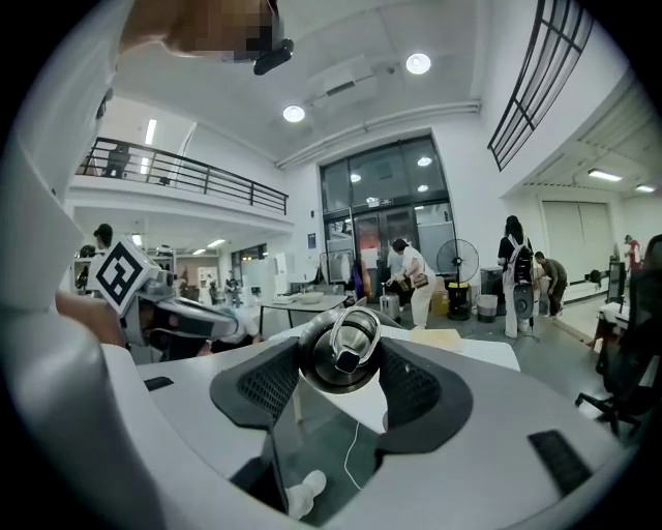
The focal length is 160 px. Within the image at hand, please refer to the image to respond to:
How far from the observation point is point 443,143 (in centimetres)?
295.7

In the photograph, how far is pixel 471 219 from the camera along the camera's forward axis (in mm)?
2808

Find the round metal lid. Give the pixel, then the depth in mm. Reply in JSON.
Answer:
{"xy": [351, 356], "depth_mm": 88}

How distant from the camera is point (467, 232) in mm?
2869

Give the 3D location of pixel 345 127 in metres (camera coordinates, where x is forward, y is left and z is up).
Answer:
(3.672, -0.253, 3.988)

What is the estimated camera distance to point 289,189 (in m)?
5.495

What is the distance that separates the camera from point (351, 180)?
15.714ft

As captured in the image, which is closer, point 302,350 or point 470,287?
point 302,350

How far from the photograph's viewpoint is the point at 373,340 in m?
0.099

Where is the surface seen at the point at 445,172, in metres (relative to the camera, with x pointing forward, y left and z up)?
(3.090, -2.693, 2.306)

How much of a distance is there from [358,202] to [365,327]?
16.600ft

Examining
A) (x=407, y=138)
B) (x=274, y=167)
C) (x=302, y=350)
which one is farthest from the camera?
(x=274, y=167)

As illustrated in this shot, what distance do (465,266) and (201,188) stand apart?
6251mm

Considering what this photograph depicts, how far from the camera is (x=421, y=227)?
381.0 cm

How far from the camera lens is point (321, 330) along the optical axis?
10.0 centimetres

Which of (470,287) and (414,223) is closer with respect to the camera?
(470,287)

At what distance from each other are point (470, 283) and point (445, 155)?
3.154 metres

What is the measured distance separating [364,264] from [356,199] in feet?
6.873
